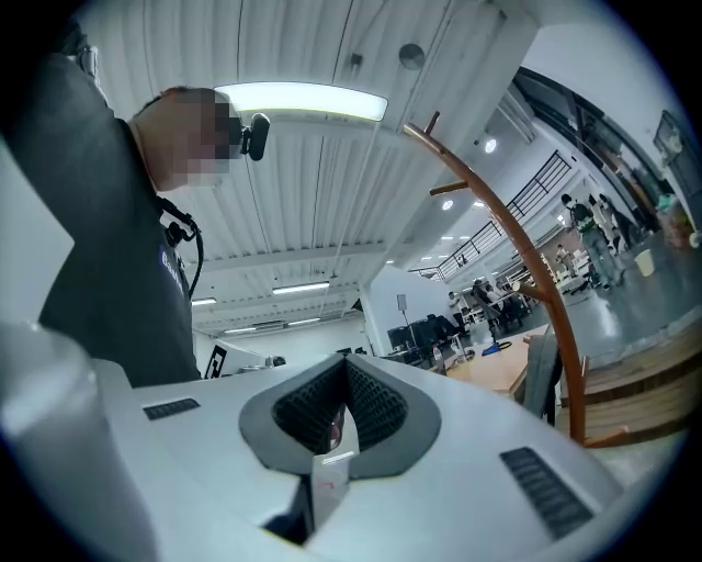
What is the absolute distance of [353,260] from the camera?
138.10 inches

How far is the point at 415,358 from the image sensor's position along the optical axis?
284.4cm

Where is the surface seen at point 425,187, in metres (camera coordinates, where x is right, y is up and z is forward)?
(1.001, 1.187, 1.933)

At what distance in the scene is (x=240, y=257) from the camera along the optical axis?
244.7cm

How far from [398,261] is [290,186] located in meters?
3.692

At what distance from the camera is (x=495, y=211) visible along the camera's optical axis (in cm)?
25.0

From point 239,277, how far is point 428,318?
15.335 ft

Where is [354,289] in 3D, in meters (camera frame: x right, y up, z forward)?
(0.148, -0.343, 4.514)

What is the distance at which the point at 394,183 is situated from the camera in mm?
1986

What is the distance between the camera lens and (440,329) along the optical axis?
4.213 m

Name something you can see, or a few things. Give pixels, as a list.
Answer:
- coat rack (546, 299)

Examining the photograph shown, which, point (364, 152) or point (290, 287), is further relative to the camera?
point (290, 287)

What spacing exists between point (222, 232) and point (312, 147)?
5.298 feet

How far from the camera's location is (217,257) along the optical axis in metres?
2.287

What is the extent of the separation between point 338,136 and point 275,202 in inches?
41.15

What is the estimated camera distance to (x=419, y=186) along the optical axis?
1.994 metres

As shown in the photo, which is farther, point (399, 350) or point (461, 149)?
point (399, 350)

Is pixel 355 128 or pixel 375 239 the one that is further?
pixel 375 239
